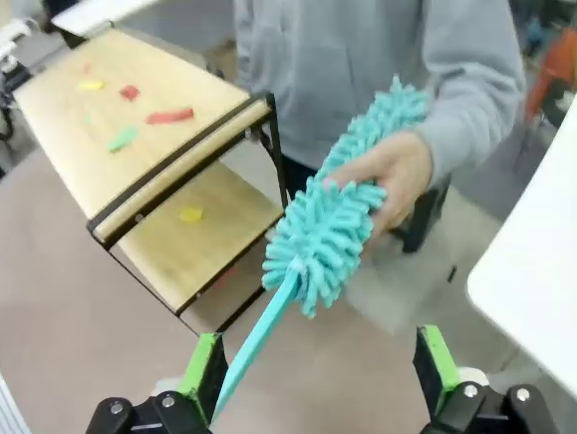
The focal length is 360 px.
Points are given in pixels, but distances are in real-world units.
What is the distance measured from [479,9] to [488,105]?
13.3 cm

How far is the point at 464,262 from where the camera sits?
4.680 ft

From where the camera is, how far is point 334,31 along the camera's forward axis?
1.639 ft

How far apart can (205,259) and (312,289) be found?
25.0 cm

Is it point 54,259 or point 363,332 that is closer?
point 363,332

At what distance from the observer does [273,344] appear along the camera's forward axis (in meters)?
0.549

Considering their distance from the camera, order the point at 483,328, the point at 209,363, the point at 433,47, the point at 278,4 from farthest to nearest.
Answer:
the point at 483,328 > the point at 278,4 > the point at 433,47 > the point at 209,363

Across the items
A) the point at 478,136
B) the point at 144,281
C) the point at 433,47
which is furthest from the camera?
the point at 144,281

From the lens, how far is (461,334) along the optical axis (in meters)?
1.270

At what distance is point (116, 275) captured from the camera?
2.168 feet

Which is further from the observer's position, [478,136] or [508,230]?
[508,230]

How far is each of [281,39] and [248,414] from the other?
23.62 inches

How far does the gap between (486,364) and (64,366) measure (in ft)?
4.533

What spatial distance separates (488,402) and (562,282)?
59.9cm

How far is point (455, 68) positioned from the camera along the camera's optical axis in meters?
0.413

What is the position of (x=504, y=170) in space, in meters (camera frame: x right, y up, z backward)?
(1.113, 0.251, -1.643)

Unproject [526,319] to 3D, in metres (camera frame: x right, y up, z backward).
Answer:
(0.384, -0.161, -0.482)

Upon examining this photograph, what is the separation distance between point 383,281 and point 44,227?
4.043 feet

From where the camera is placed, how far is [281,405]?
495mm

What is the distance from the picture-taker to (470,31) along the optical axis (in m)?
0.385

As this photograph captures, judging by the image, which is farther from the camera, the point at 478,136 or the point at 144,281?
the point at 144,281

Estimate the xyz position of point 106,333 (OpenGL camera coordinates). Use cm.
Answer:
(-34.0, -21.4, -59.6)

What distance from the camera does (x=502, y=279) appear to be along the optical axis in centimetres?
52.3
